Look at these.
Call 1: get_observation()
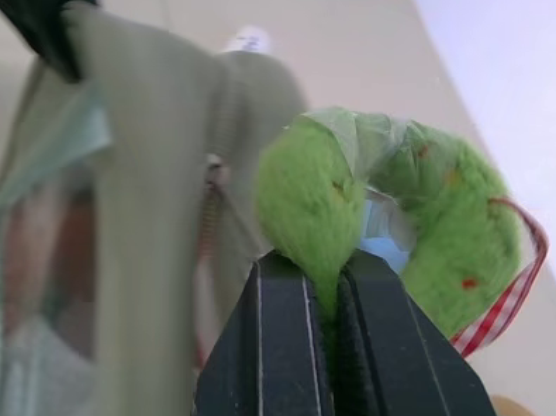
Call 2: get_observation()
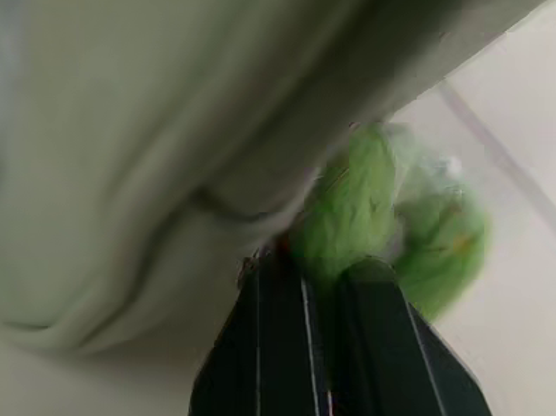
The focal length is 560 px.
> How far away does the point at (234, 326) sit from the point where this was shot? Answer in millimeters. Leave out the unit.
69
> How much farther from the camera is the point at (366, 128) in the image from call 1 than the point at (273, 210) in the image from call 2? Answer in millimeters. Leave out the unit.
24
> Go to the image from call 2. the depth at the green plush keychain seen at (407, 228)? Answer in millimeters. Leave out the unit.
98
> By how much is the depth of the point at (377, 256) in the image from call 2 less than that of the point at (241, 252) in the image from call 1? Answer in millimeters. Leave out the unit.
36
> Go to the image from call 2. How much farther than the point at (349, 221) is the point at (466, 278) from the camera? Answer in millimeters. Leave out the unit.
25
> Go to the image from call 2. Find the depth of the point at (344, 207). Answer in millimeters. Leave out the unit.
80
